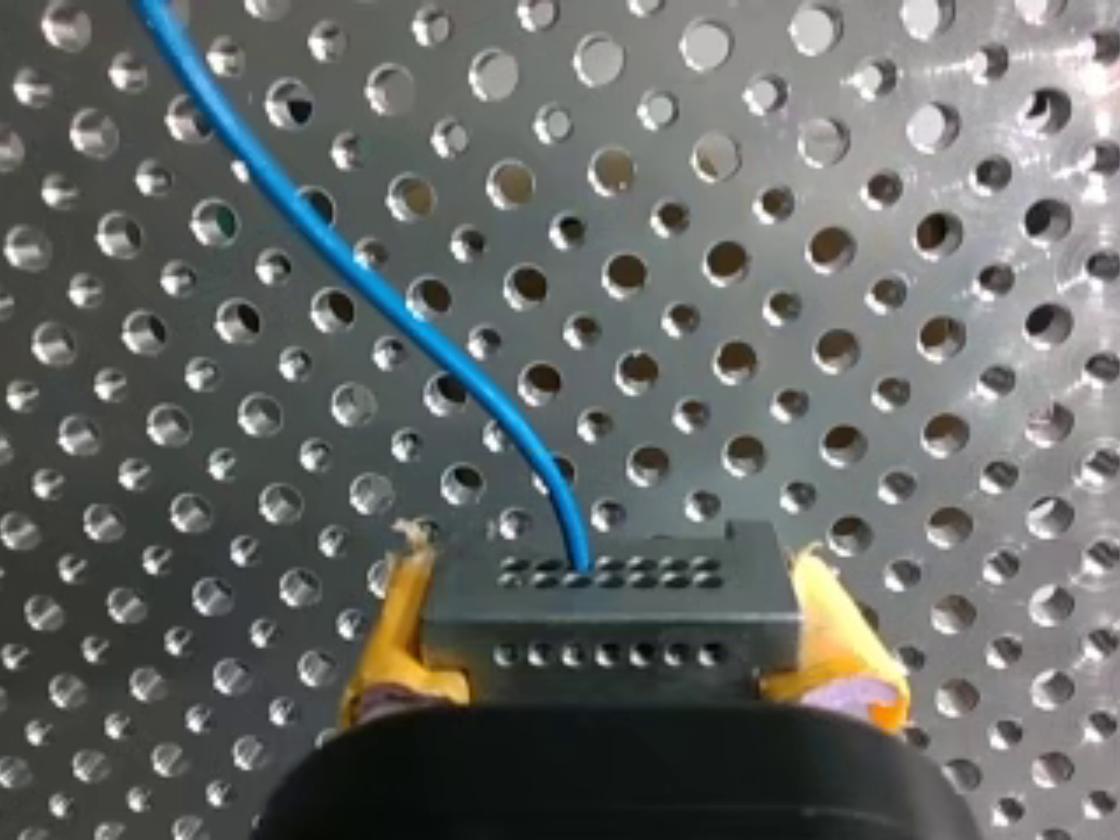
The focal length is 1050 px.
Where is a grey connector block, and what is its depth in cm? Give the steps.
Pixel: (663, 628)
Edges: (425, 612), (796, 612)
Size in pixels = 796 - 425 = 371 px
Physical size ~ 4.3 cm
Distance from the camera = focal length * physical size / size in pixels = 1050 * 4.3 / 371 = 12.2 cm
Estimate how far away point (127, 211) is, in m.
0.21
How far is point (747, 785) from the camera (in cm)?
8.6
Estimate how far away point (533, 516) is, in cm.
22.5
